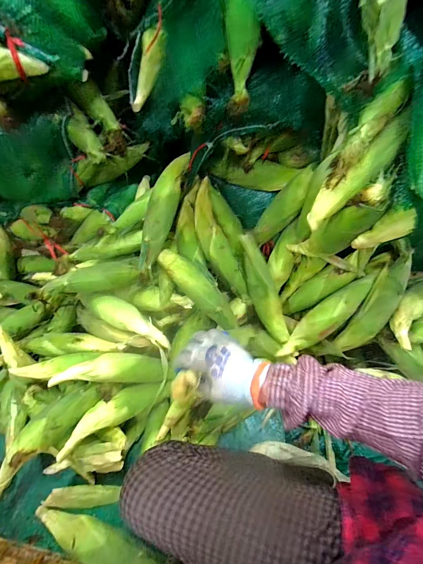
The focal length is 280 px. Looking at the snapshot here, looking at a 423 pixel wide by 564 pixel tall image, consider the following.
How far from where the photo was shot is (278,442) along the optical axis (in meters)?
0.740

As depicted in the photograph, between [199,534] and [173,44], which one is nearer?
[199,534]

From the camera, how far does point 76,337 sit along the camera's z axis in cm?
80.0

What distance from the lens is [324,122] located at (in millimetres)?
602

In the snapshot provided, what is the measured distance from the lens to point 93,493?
28.10 inches

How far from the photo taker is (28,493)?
2.408 ft

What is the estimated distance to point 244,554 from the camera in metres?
0.376

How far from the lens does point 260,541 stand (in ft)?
1.238

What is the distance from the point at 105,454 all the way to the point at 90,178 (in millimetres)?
694

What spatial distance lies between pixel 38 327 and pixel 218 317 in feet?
2.050

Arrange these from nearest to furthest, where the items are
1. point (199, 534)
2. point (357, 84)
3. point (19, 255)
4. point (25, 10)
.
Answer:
point (199, 534)
point (357, 84)
point (25, 10)
point (19, 255)

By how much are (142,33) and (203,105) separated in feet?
0.736

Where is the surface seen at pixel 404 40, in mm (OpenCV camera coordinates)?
(277, -347, 408)

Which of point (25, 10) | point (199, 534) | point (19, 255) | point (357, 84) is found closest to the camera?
point (199, 534)

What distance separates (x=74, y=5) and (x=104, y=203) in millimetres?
429

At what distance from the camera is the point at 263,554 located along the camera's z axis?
0.372 m

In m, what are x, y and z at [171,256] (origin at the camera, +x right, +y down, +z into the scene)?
(-0.107, -0.068, 0.748)

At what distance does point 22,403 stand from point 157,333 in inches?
15.54

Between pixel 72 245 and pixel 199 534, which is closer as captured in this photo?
pixel 199 534

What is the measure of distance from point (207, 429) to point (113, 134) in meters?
0.771

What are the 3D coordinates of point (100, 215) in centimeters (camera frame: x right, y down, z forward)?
(-33.5, -20.3, 85.9)

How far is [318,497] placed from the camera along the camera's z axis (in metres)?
0.432
